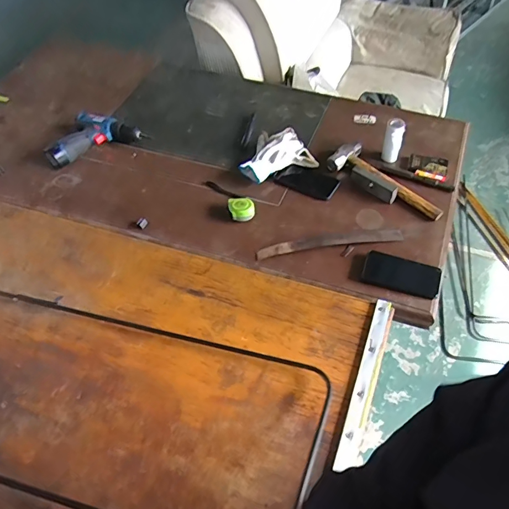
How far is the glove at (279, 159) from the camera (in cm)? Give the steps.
Edges: (238, 169), (308, 149)
Real span: about 18.5 cm
Span in the image = sqrt((308 - 238)^2 + (169 - 149)^2) = 73 px
Focal length: about 410 px
Depth = focal length * real span / span in the image = 410 * 18.5 / 73 = 103.9 cm
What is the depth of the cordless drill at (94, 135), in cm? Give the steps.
Edges: (47, 159), (139, 129)
Real span: about 25.1 cm
Span in the image = sqrt((139 - 47)^2 + (159 - 129)^2) = 97 px
Depth = focal length * real span / span in the image = 410 * 25.1 / 97 = 106.1 cm
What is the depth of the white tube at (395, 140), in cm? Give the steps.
Edges: (398, 117), (387, 163)
Real span: about 11.8 cm
Span in the image = sqrt((398 - 387)^2 + (163 - 117)^2) = 47 px
Depth = focal length * real span / span in the image = 410 * 11.8 / 47 = 102.9 cm
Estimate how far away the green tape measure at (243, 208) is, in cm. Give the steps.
Edges: (228, 210), (255, 210)
Real span: about 6.3 cm
Span in the image = 255 - 228 = 27 px
Depth = focal length * real span / span in the image = 410 * 6.3 / 27 = 95.7 cm
